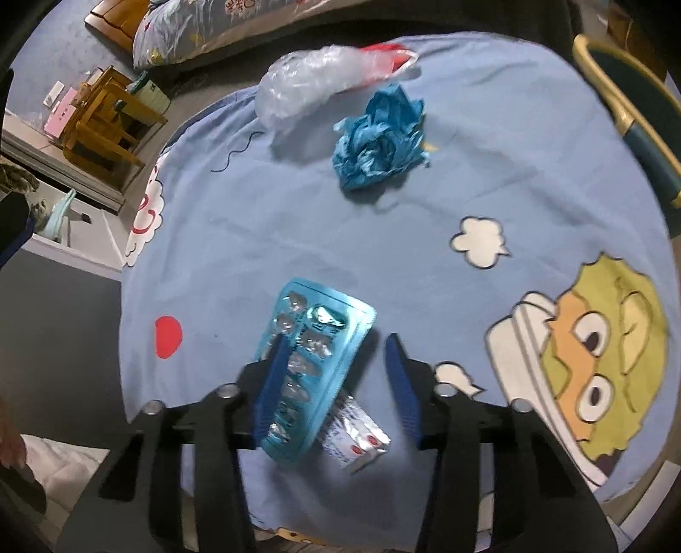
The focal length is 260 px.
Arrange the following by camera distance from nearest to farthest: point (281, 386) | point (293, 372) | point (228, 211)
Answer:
1. point (281, 386)
2. point (293, 372)
3. point (228, 211)

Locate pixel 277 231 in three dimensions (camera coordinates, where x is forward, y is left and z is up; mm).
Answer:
(171, 40, 32)

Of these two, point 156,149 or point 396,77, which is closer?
point 396,77

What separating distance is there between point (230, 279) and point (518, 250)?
0.597 feet

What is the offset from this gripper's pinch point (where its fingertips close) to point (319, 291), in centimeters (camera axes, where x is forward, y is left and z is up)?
(0.3, 1.0, 3.0)

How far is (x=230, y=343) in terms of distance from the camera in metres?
0.16

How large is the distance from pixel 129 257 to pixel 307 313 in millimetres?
246

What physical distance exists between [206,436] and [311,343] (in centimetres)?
7.4

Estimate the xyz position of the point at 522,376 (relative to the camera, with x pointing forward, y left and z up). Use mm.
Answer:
(99, -92, -48)

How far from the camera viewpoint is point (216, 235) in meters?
0.19

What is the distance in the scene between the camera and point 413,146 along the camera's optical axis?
0.14 metres

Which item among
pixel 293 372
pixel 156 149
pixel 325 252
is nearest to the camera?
pixel 293 372

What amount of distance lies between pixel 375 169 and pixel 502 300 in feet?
0.32

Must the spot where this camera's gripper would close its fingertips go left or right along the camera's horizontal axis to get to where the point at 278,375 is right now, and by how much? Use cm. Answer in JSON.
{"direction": "left", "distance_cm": 2.4}

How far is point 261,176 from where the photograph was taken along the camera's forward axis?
191 mm

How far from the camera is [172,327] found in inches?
7.09

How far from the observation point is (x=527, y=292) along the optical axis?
4.26 inches

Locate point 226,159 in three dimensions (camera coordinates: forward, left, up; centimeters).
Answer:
(21.1, 10.4, 11.2)

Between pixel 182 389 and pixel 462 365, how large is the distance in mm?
190

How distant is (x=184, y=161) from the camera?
229 mm

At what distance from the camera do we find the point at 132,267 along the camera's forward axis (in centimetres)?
22.4

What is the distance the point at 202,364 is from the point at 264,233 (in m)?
0.10

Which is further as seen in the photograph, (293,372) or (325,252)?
(325,252)

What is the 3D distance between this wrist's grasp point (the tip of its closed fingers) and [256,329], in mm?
59

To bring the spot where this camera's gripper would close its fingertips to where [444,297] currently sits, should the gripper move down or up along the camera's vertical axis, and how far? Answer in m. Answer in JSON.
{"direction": "up", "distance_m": 0.027}

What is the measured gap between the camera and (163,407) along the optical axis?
6.2cm

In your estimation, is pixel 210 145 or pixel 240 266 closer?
pixel 240 266
